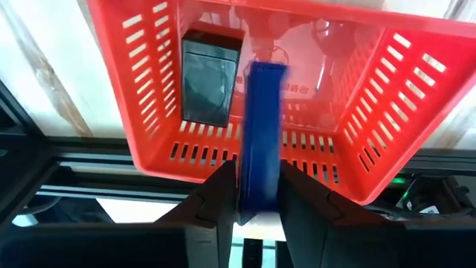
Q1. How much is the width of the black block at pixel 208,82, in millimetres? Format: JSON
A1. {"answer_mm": 32}

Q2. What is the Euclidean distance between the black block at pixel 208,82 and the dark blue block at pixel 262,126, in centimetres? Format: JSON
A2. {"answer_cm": 7.4}

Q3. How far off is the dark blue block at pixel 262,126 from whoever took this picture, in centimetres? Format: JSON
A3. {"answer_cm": 8.9}

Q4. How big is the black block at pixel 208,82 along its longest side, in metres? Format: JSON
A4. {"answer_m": 0.060}

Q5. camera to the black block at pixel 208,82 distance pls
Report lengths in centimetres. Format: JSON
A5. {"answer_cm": 15.1}

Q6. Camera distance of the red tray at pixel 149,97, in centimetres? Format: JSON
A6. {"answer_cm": 14.3}

